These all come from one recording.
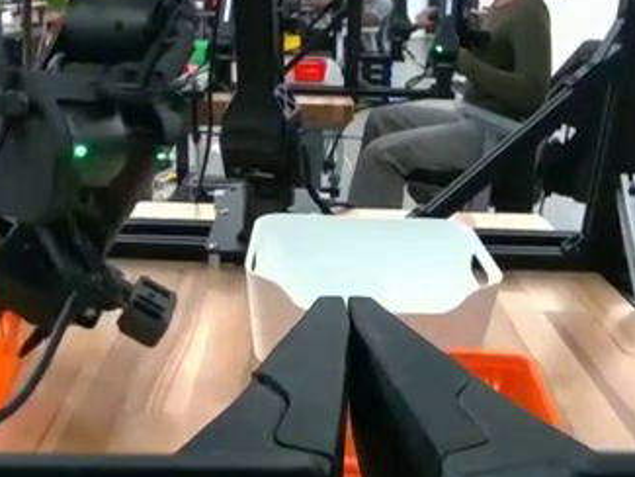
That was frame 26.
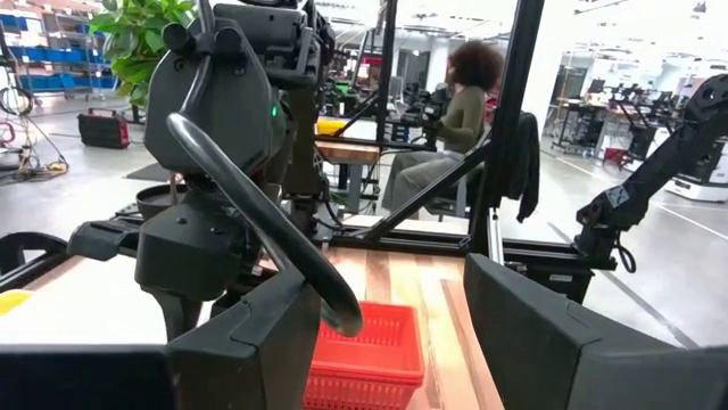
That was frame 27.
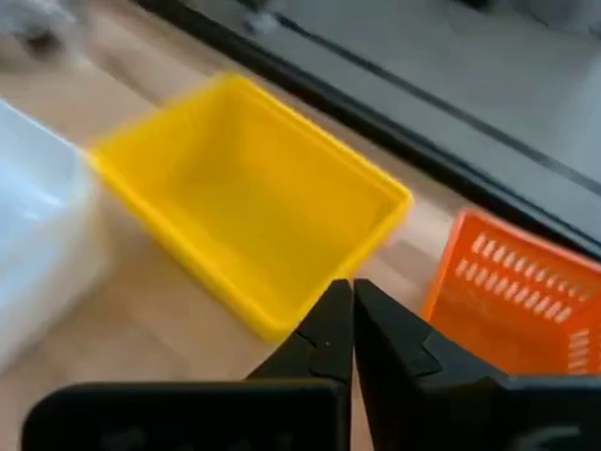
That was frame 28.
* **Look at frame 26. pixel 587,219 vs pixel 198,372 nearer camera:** pixel 198,372
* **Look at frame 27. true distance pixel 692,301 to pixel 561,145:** 331.9cm
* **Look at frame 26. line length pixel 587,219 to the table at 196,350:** 43.4cm
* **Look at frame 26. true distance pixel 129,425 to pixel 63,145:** 21.1cm
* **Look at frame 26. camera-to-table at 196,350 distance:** 51.6cm
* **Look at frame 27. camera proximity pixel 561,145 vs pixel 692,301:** pixel 692,301
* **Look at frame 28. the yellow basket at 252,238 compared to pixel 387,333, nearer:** pixel 387,333
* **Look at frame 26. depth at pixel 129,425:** 42.8cm
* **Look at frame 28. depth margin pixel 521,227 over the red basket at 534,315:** 5.0cm
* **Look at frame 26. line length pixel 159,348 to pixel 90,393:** 7.3cm
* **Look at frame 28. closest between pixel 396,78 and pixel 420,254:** pixel 420,254
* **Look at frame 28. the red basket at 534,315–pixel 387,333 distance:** 24.5cm
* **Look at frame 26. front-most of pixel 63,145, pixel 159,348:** pixel 63,145
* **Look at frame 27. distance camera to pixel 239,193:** 8.3cm
